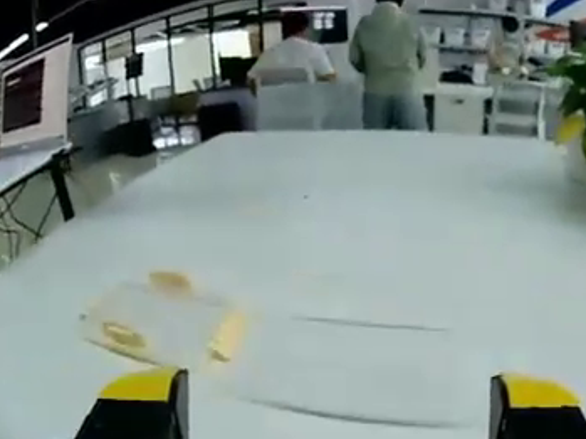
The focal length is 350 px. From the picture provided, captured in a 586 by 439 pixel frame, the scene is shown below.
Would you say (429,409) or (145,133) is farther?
(145,133)

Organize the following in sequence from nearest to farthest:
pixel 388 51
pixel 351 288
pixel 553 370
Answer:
pixel 553 370
pixel 351 288
pixel 388 51

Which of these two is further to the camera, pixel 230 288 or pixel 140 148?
pixel 140 148

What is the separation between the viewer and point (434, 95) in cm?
280.8

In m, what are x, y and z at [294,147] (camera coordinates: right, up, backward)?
(0.003, 0.210, -1.025)

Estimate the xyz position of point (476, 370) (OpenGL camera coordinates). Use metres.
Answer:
(0.151, -0.129, -0.252)

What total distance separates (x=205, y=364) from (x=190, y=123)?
522.2 cm

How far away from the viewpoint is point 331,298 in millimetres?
370

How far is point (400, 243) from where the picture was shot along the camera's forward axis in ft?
1.526

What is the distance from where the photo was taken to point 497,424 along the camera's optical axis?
0.076 metres

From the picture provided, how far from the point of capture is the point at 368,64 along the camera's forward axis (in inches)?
98.04

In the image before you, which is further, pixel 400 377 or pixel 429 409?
pixel 400 377

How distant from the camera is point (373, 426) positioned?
223 mm

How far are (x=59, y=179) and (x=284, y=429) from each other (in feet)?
2.943

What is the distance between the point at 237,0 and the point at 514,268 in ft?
18.805

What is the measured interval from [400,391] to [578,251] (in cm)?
35.4

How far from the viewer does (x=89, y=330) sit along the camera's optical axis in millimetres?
345

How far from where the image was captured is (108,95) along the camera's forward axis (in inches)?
203.48

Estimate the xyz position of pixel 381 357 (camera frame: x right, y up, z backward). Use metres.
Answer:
(0.075, -0.120, -0.286)

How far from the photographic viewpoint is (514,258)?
0.393 metres

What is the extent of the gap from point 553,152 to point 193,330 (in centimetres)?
106.7

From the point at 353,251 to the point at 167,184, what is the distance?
0.540 meters

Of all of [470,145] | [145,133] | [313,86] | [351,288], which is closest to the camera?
[351,288]
